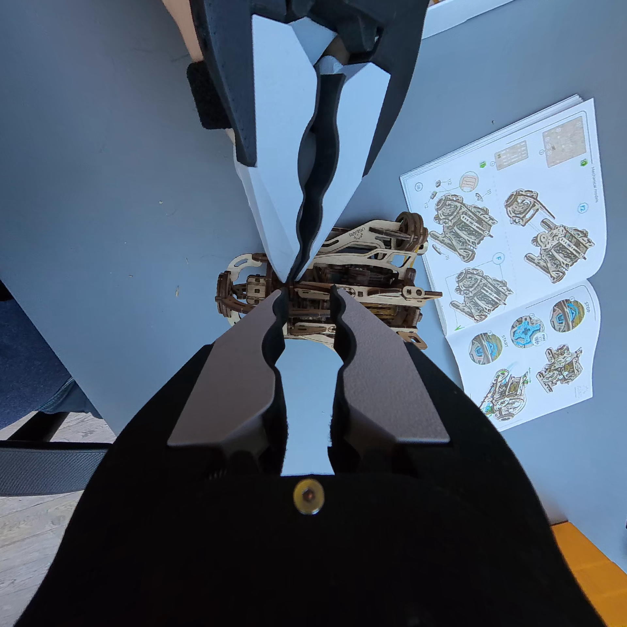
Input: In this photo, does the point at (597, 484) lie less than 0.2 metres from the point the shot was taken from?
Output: No.
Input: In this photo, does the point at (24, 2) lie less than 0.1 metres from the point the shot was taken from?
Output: No.
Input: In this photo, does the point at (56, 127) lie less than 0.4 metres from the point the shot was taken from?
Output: Yes.
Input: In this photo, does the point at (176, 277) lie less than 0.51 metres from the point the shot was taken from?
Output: Yes.
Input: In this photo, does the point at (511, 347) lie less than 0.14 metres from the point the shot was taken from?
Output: No.
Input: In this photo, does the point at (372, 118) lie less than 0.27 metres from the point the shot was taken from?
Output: Yes.
